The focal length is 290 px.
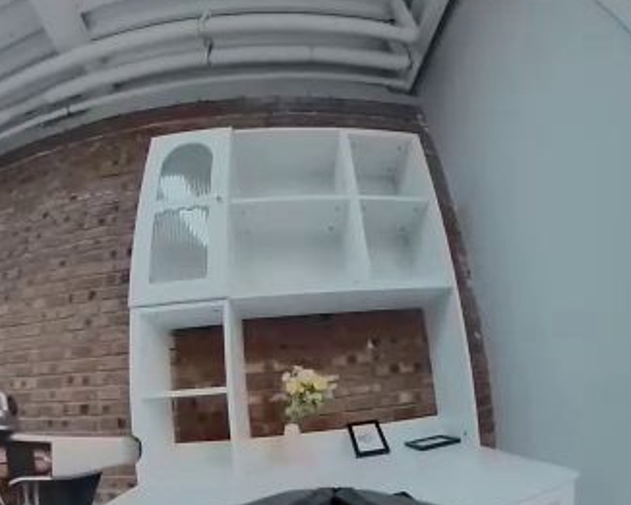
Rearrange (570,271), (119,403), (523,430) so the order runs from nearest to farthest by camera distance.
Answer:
(570,271) < (523,430) < (119,403)

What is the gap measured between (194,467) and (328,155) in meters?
1.218

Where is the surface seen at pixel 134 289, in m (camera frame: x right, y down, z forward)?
(-0.517, 0.080, 0.776)

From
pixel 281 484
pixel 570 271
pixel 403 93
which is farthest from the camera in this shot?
pixel 403 93

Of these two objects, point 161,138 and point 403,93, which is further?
point 403,93

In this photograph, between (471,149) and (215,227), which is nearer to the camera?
(215,227)

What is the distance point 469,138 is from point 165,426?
5.451 ft

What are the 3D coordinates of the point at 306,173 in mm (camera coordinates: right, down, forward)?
(-37, -334, 1270)

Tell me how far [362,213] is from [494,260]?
0.571 metres

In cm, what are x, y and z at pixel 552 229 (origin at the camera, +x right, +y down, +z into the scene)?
(74.4, -11.9, 79.8)

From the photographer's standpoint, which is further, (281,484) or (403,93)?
(403,93)

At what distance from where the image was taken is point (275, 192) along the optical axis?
4.023ft

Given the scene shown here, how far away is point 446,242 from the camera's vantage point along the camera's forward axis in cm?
93.0

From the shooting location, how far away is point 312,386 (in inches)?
31.02

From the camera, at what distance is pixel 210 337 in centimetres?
101.9

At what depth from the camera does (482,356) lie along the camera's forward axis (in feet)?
3.540

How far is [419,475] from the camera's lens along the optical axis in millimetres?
510

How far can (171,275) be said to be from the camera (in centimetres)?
80.6

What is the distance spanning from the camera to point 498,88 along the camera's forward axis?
1.051 m

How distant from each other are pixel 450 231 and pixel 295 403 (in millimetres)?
1056

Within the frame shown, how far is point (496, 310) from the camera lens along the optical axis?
1048mm

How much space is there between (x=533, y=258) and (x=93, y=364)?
1668 millimetres

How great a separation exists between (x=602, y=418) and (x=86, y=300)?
1.852 m
